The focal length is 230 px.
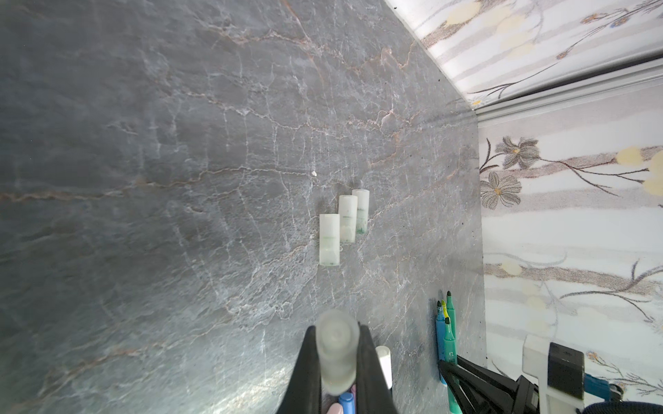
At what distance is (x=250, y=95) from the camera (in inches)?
5.49

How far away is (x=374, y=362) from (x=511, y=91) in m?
0.752

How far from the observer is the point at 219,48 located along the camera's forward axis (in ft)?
0.416

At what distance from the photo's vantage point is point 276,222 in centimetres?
14.9

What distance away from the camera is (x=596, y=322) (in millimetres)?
540

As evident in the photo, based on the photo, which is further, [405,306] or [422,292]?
[422,292]

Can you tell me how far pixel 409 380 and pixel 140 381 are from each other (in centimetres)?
27.5

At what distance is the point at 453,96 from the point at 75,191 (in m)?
0.525

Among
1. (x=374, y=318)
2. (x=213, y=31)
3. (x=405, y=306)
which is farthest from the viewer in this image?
(x=405, y=306)

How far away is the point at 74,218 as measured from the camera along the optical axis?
0.281 feet

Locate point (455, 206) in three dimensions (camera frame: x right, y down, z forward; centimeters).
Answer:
(21.9, 0.3, 43.8)

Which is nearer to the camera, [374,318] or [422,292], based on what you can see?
[374,318]

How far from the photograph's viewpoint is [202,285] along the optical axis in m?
0.116

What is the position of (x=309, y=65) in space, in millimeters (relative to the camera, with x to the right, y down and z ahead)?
(-22, -99, 176)

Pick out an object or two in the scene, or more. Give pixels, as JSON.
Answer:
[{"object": "translucent cap", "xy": [336, 357]}]

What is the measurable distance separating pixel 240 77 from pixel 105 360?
138mm

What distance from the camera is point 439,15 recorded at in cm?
34.7

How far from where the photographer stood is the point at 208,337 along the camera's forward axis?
117mm
